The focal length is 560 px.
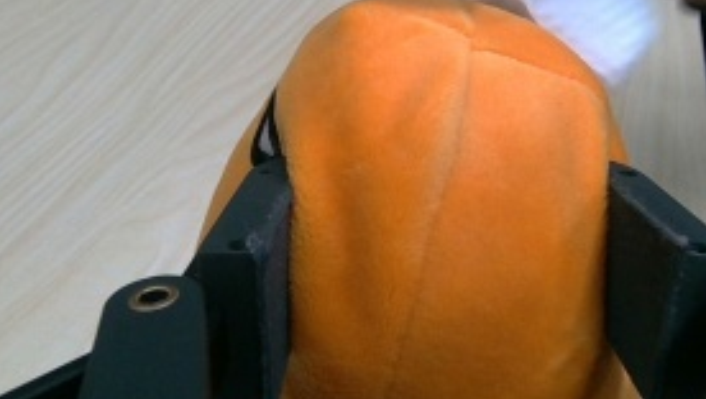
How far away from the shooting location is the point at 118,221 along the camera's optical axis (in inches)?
9.83

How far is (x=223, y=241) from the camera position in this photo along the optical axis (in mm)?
74

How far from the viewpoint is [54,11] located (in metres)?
0.364

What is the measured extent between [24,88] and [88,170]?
8.3cm

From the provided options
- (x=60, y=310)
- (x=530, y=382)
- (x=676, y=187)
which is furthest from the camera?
(x=676, y=187)

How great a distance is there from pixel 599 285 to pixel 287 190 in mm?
51

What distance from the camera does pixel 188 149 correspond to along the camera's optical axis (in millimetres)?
279

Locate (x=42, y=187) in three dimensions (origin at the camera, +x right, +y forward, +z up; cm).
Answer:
(-14.2, 26.3, 0.6)

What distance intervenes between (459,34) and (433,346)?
1.94 inches

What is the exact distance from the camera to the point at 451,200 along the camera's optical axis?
8.1 cm

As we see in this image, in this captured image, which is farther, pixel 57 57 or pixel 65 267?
pixel 57 57

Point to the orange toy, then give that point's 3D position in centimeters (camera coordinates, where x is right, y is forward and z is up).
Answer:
[443,236], at (1.3, 8.1, -0.5)

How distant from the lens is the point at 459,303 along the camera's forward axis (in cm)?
8.1

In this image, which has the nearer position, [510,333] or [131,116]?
[510,333]

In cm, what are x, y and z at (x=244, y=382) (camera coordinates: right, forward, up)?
(-1.4, 7.7, -2.4)

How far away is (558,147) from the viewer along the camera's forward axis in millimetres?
86

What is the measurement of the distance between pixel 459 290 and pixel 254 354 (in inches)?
1.17

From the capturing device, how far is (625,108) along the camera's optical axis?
11.79 inches
